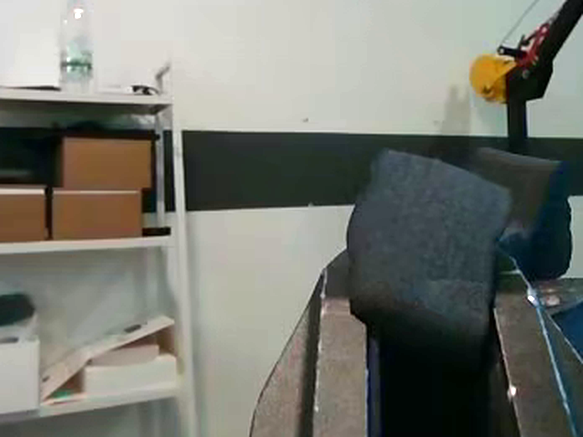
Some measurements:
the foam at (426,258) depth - 8.2cm
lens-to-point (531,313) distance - 8.0cm
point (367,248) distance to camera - 8.1cm
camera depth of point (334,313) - 7.6cm
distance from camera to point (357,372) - 7.3cm
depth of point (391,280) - 7.9cm
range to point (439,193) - 9.0cm
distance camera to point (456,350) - 8.0cm
